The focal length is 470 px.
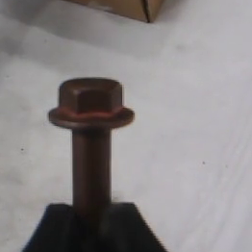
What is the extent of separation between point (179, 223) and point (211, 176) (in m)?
0.034

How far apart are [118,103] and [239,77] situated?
21.5 centimetres

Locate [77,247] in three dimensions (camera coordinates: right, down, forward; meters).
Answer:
(-0.011, 0.028, 0.111)

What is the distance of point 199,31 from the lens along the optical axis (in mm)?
325

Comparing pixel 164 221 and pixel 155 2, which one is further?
pixel 155 2

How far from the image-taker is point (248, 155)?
291mm

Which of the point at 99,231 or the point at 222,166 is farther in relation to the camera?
the point at 222,166

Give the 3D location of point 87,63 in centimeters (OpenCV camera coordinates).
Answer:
(-2.8, -4.5, 33.7)

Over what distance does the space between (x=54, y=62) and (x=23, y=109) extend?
0.042 meters

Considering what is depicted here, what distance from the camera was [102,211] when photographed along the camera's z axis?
0.363ft

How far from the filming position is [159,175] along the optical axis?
0.299m

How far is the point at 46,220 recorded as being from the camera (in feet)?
0.344

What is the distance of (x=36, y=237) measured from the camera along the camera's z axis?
9.7 centimetres

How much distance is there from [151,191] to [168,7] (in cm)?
13.2

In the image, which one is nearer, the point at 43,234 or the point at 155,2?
the point at 43,234

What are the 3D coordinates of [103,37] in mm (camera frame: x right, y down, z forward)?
(-16, -64, 340)

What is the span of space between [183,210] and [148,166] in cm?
3.4

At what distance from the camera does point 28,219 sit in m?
0.309

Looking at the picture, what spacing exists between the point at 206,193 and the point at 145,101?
2.84 inches

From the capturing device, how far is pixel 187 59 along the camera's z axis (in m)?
0.320

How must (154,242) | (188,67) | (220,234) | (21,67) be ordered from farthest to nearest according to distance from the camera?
(21,67)
(188,67)
(220,234)
(154,242)

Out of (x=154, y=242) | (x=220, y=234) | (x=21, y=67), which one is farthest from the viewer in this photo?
(x=21, y=67)

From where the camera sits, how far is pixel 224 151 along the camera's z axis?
11.60 inches
